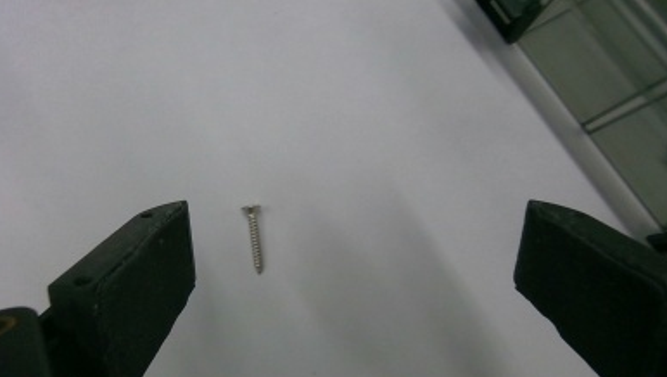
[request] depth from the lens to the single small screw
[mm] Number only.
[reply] 135
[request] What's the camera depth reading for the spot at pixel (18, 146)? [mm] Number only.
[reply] 139
